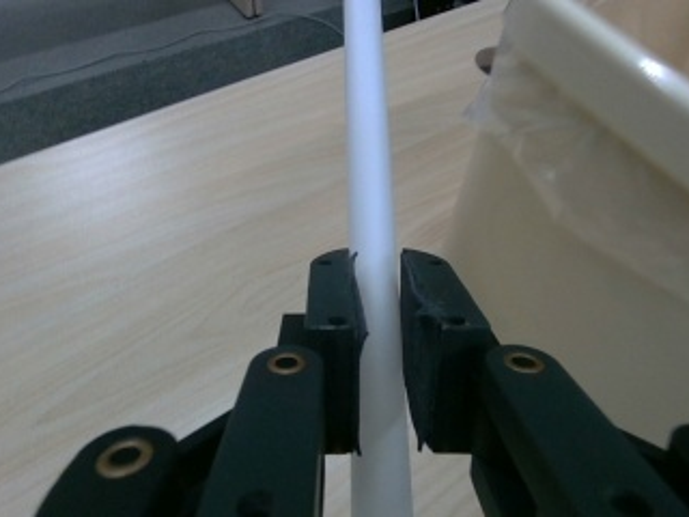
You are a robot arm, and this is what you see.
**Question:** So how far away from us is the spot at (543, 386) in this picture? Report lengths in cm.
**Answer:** It's roughly 6.6 centimetres from the lens.

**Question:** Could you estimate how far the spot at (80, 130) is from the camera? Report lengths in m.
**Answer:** Maybe 1.198 metres.

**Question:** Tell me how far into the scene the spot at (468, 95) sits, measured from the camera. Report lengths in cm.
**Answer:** Somewhere near 35.0 centimetres.

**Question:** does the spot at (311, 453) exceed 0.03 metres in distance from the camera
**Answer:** Yes.

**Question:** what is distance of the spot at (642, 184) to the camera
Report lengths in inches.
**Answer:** The spot at (642, 184) sits about 4.8 inches away.

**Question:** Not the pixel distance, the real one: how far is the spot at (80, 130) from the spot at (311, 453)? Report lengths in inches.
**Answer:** ~54.2 inches

